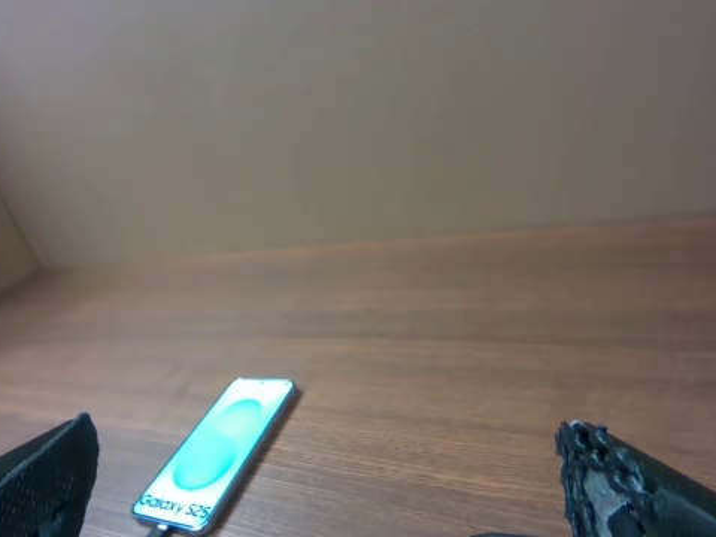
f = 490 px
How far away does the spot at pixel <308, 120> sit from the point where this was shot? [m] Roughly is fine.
0.63 metres
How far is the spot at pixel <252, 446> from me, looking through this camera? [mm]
357 millimetres
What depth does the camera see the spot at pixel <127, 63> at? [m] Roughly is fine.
0.68 metres
